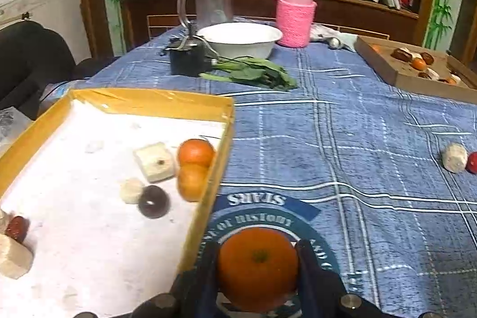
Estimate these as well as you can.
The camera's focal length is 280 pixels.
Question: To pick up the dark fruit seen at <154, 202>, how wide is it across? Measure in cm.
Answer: 2.8 centimeters.

